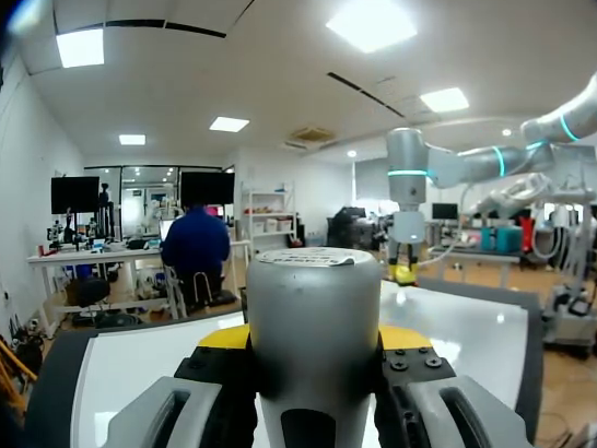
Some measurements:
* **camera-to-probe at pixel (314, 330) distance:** 0.2 feet
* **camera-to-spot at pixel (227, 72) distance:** 7.2 feet
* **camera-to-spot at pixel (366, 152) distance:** 17.2 feet
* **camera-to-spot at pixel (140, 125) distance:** 10.3 feet
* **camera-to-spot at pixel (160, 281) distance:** 8.7 feet
